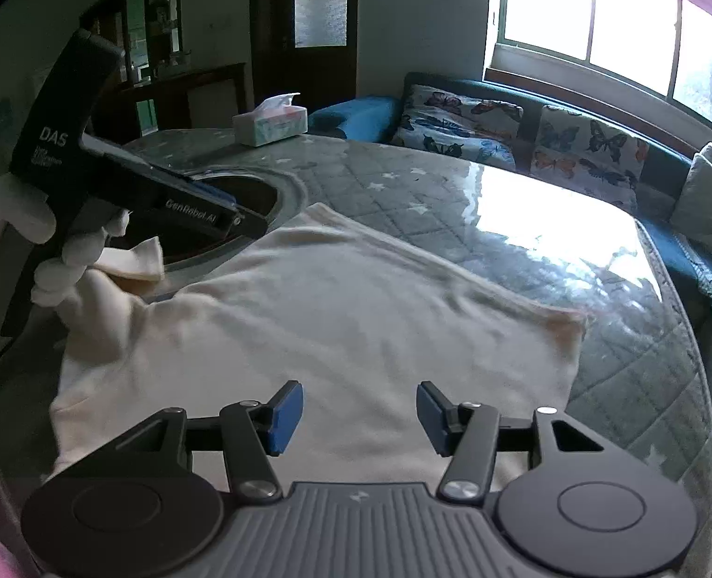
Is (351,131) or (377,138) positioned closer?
(351,131)

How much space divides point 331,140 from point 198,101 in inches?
100.52

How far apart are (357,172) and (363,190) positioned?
0.064 metres

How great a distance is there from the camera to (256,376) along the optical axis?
8.21 inches

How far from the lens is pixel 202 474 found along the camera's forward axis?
152 mm

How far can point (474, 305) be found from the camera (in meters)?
0.264

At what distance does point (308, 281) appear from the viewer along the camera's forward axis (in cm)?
28.2

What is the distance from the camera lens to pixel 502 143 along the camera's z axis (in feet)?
4.932

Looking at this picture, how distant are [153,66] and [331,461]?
3.741 meters

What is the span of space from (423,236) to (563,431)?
0.285 meters

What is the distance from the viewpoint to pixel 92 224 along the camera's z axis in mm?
153

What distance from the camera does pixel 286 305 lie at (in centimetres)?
25.8

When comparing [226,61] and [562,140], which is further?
[226,61]

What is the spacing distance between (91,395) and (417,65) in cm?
210.5

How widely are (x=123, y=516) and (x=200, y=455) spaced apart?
0.138m

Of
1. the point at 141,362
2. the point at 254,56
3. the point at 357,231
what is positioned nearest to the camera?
the point at 141,362

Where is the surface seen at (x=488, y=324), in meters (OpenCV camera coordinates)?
(0.100, 0.027, 0.248)

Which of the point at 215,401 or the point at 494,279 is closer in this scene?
the point at 215,401

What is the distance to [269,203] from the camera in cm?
40.2

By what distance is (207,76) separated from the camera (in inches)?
81.91

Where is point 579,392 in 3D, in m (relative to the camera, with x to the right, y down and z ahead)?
(0.157, 0.071, 0.198)

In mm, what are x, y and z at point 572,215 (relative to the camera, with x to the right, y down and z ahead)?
(303, -107, 411)

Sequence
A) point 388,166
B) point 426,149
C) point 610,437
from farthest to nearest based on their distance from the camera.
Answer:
point 426,149
point 388,166
point 610,437
